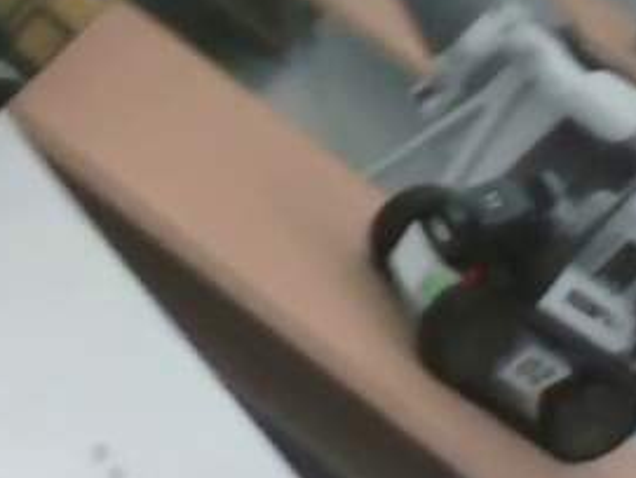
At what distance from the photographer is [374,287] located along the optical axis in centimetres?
26.1

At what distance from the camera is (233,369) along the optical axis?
0.265 m

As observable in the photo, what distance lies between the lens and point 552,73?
260 mm

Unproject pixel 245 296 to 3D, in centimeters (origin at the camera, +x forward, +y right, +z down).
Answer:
(26.5, -1.4, 1.1)

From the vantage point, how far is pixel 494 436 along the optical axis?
238 mm

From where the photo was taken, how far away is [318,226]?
0.271 m

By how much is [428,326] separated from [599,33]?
62mm

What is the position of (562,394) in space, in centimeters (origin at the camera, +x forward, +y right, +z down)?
(23.5, 4.1, 2.6)

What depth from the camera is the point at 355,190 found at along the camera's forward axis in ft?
0.902

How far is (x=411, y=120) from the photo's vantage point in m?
0.275

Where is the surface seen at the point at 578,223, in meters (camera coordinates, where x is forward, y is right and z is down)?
(0.246, 0.045, -0.003)

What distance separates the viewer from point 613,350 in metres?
0.234

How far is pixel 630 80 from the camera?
0.254m

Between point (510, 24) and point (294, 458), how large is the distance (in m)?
0.091
